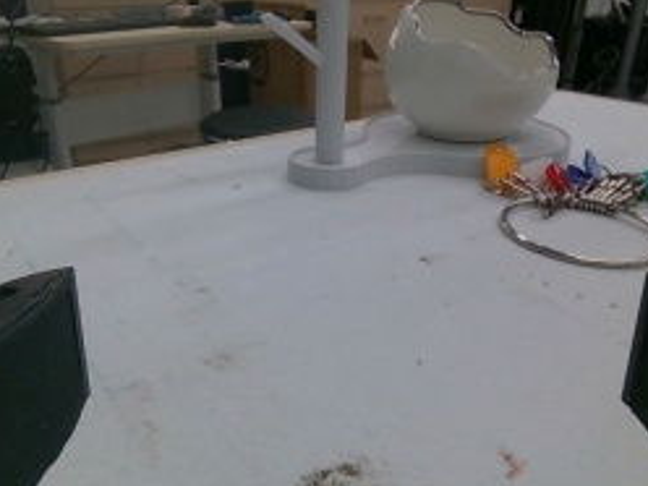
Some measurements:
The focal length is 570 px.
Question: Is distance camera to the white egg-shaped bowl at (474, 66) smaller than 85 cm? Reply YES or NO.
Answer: YES

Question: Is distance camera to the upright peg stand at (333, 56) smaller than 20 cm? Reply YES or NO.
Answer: NO

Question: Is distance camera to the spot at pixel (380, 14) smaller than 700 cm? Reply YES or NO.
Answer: YES

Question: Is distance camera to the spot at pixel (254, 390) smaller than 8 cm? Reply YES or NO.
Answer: NO

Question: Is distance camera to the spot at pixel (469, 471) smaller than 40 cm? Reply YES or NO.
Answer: YES

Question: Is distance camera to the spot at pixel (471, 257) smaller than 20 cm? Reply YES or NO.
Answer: NO

